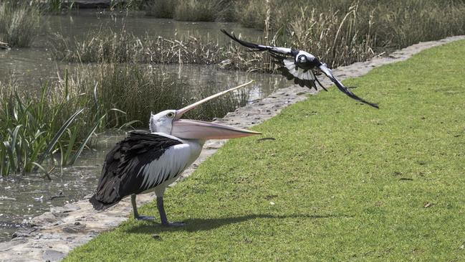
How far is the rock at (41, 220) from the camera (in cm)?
629.7
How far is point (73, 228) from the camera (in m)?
5.812
